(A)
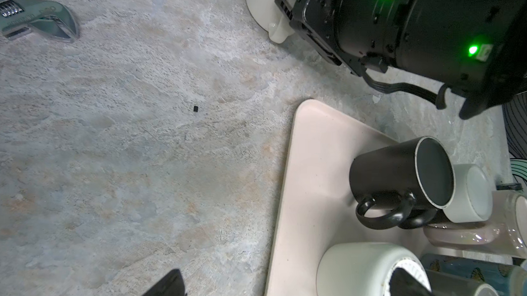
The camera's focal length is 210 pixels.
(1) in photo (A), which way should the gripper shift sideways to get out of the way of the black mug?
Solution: left
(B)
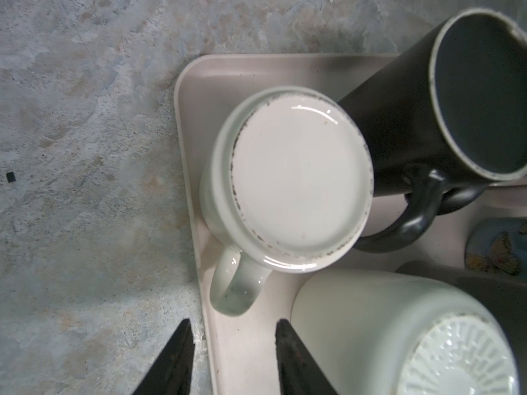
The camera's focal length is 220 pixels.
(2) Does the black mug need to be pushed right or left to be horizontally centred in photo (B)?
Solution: left
